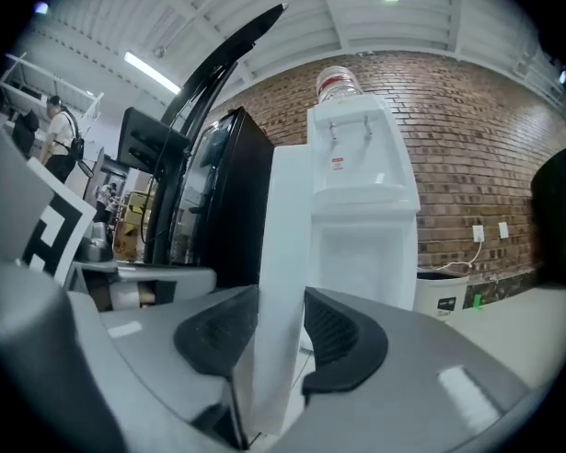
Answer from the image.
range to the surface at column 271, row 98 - 1139 mm.
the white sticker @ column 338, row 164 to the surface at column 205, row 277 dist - 431 mm.
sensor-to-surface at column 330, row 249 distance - 325 mm.
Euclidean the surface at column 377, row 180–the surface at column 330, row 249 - 231 mm.
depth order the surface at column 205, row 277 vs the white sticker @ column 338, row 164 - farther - The white sticker @ column 338, row 164.
